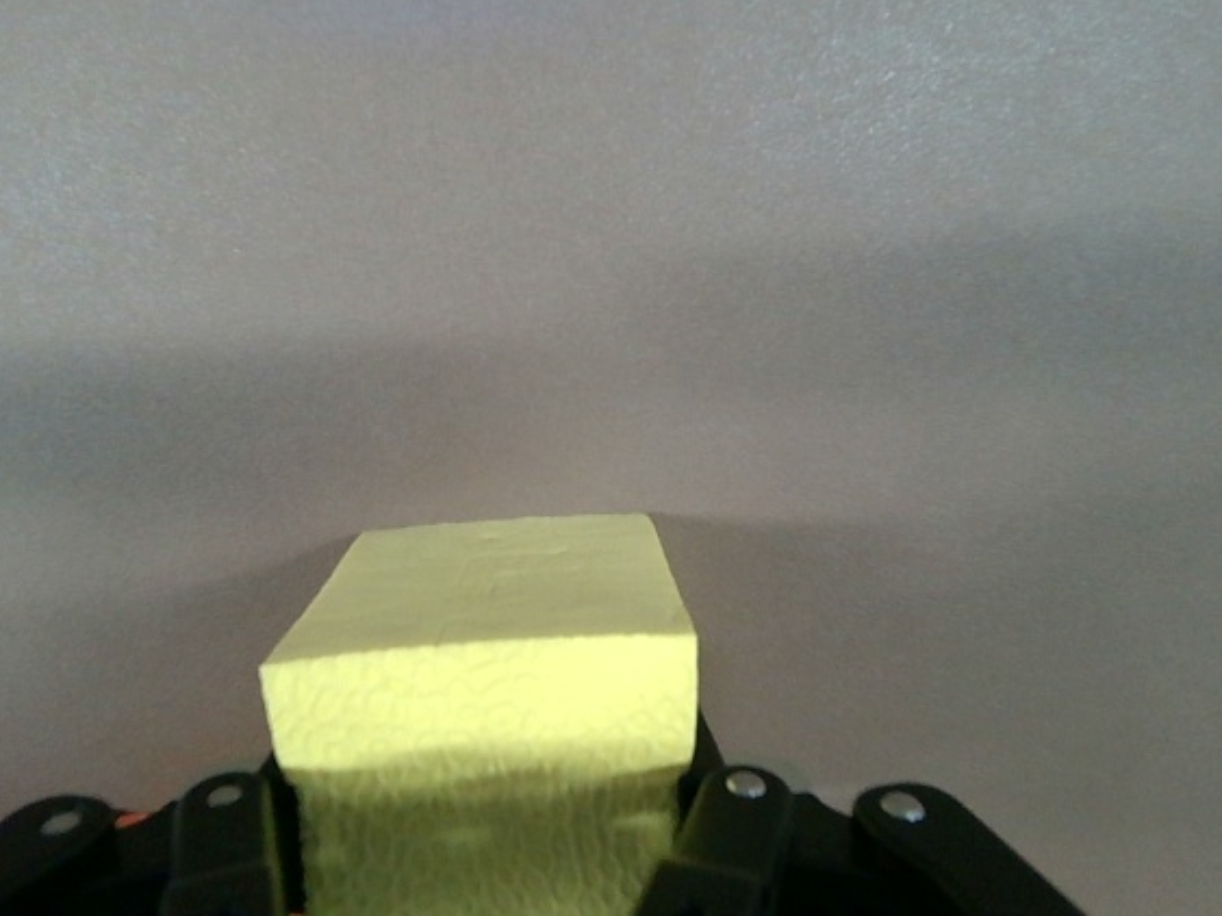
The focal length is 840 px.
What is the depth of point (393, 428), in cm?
17.0
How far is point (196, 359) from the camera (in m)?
0.17
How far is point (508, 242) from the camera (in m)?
0.16
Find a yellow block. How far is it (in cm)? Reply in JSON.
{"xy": [482, 687], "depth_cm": 11.3}
